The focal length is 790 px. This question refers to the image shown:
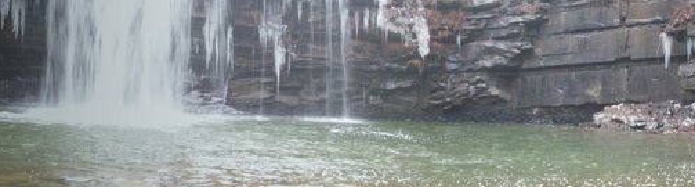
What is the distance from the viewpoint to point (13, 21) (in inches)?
756

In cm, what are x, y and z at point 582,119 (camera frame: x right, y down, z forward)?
(559, 63, 2042)

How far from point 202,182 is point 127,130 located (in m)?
5.66

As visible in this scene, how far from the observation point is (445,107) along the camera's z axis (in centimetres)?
2137

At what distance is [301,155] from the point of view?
10007 mm

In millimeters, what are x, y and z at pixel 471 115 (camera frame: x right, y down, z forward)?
(3165, 573, 21477)

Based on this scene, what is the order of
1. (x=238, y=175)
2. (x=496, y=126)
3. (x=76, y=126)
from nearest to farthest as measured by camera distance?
(x=238, y=175) → (x=76, y=126) → (x=496, y=126)

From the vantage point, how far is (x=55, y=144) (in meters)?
9.59

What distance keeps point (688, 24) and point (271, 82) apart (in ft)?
32.1

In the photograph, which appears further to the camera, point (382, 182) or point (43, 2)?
point (43, 2)

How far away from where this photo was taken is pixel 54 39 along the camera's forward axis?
65.5ft

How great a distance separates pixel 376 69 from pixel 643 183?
13424 mm

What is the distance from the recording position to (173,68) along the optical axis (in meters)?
20.7

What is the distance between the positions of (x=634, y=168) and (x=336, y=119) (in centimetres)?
1049

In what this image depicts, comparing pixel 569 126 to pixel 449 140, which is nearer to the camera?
pixel 449 140

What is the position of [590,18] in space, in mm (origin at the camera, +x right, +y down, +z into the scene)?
(5798, -1825, 20429)

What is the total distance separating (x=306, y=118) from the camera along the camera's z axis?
64.7 ft

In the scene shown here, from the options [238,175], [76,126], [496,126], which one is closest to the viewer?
[238,175]

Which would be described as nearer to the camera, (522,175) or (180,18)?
(522,175)

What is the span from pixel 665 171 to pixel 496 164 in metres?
1.79

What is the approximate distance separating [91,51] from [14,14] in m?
2.25

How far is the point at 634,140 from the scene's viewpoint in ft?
48.9

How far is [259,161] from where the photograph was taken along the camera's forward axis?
9114 mm
